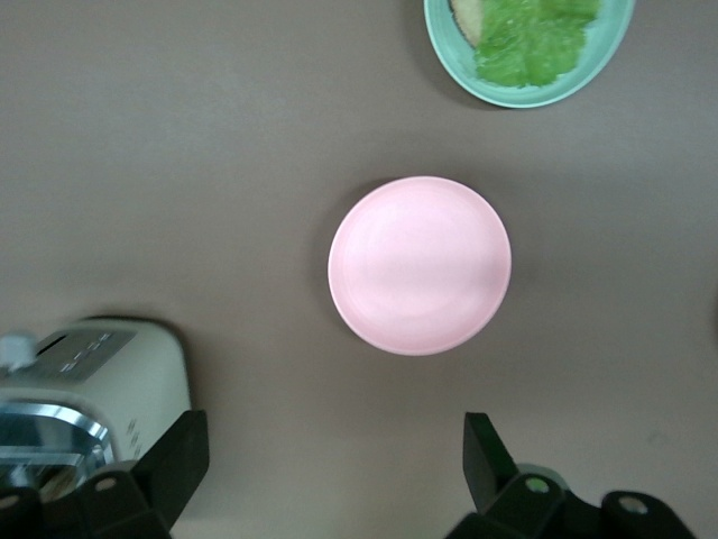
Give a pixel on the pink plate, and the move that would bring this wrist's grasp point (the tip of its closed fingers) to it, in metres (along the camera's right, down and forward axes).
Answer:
[419, 265], offset (0.074, -0.072, 0.330)

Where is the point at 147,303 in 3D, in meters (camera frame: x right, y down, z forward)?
(-0.246, 0.034, 0.494)

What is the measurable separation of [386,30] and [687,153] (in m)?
0.354

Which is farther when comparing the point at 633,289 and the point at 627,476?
the point at 627,476

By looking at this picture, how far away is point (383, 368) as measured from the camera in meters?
0.531

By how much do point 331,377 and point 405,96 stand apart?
1.087 ft

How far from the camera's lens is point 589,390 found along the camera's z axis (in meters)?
0.551

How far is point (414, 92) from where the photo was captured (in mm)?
446

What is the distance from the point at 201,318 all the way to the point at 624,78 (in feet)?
1.736

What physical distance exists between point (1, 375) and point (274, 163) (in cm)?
30.6

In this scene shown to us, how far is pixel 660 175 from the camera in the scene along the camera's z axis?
0.480m

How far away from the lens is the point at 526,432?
56.5cm

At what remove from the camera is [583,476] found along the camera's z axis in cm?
58.8

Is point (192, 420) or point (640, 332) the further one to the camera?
point (640, 332)

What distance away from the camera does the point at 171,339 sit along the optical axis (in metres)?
0.481

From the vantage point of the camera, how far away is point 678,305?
525 mm

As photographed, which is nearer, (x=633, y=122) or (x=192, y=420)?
(x=192, y=420)

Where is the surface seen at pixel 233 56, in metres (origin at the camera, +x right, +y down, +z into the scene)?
(-0.128, -0.216, 0.429)
